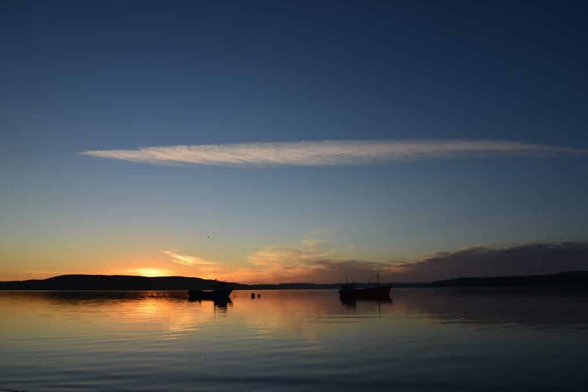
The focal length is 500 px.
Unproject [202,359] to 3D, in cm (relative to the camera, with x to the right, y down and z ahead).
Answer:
(-661, 1189, 3641)

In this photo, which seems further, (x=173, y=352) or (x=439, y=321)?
(x=439, y=321)

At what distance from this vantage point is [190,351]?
4050 centimetres

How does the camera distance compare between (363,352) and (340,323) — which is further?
(340,323)

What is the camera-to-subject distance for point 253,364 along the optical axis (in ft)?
112

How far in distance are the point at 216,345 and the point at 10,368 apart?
1665 centimetres

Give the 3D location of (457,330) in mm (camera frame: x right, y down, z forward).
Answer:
(17758, 14555, 54281)

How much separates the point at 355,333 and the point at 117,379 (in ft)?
96.7

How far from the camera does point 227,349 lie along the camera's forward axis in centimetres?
4150

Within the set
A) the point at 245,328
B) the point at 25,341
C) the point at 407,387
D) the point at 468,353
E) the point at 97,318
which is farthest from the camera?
the point at 97,318

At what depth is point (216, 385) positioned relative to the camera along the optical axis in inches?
1097

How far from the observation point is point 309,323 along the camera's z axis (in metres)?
66.3

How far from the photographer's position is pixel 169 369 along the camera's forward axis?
32.5 meters

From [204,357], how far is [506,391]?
69.4 feet

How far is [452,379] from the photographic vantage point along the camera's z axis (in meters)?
29.0

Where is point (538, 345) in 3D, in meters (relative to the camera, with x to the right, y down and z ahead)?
(20.30, 12.45, 41.62)

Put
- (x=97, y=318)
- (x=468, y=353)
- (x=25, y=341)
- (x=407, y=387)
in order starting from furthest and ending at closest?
(x=97, y=318) → (x=25, y=341) → (x=468, y=353) → (x=407, y=387)

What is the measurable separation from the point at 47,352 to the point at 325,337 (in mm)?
24585

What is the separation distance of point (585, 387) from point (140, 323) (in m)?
53.8

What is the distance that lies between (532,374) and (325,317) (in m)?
48.7

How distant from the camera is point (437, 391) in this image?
26.0m

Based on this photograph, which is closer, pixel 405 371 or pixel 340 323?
pixel 405 371

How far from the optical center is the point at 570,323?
2346 inches
